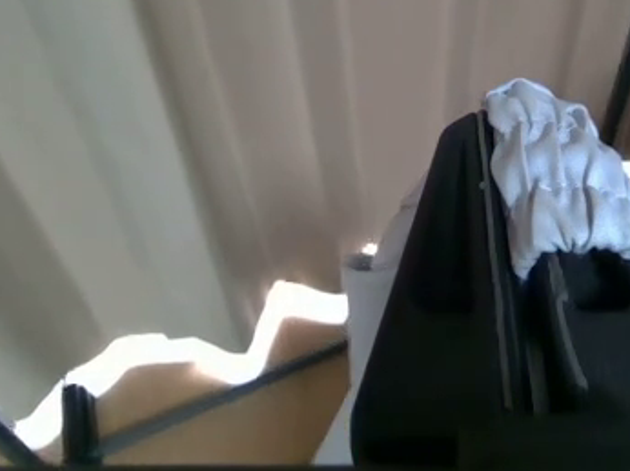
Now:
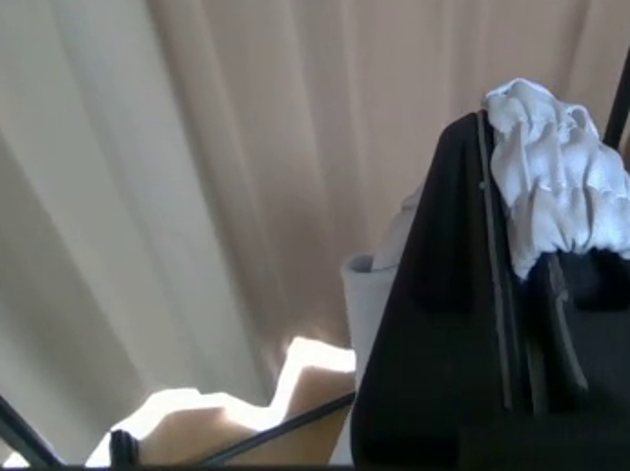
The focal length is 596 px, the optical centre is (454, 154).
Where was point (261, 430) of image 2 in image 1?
[237, 384]
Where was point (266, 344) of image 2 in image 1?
[243, 288]
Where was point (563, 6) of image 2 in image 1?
out of view
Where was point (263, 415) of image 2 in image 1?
[239, 365]
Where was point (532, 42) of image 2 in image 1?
out of view
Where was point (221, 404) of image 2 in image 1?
[192, 356]
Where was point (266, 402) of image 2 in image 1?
[242, 349]
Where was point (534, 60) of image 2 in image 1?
out of view
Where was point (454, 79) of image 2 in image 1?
out of view
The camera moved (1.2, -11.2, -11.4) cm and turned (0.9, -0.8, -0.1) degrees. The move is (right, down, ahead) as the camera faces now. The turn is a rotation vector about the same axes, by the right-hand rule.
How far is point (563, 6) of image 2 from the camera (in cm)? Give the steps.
Same point in image 1: out of view, so can't triangulate
Depth by eye: about 82.2 cm
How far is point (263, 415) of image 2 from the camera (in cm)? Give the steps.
Same point in image 1: (239, 365)
Lens distortion: small
With the camera's turn undone = (239, 365) rotated by (-0.9, 0.8, 0.1) degrees = (247, 374)
Parallax in y = 374 - 415 = -41 px
Pixels from centre = 374 - 154 = 220 px
Depth = (focal length * move down - pixels from centre * move ahead) / parallax = (596 * (-11.2) - 220 * (-11.4)) / (-41) = (-6675.2 - (-2508)) / (-41) = -4167.2 / (-41) = 101.6 cm
